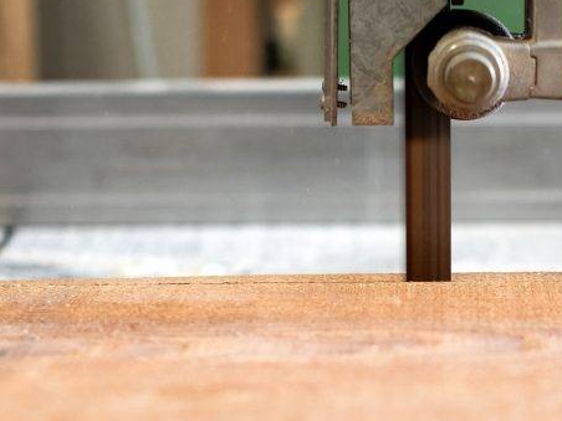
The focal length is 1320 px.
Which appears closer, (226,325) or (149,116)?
(226,325)

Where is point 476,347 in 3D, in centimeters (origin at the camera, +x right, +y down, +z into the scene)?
(11, 8, 73)

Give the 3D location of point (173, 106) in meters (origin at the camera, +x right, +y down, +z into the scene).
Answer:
(-0.13, -0.12, 1.58)

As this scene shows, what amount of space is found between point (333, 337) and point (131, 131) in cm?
87

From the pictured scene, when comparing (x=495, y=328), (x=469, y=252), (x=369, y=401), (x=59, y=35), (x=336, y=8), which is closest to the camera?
(x=369, y=401)

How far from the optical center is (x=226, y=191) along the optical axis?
5.17 feet

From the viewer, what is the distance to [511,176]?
5.08ft

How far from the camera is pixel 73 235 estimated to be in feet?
5.13

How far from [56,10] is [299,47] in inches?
34.2

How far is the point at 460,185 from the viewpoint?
5.10 feet

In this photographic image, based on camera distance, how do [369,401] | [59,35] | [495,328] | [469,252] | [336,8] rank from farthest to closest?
[59,35], [469,252], [336,8], [495,328], [369,401]

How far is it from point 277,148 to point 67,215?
0.27 meters

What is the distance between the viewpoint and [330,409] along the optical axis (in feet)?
2.01

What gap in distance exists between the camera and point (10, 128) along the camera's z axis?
1585 millimetres

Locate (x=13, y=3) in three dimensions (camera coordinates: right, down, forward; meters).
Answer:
(-0.73, -0.56, 3.67)

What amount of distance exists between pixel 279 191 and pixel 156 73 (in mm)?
2650

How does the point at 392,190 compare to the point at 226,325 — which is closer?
the point at 226,325

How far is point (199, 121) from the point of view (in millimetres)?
1568

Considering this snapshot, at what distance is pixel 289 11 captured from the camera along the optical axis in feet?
14.2

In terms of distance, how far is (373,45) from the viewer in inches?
36.0

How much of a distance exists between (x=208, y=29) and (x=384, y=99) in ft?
10.0

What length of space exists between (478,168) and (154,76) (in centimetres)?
256

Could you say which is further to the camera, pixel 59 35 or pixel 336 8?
pixel 59 35
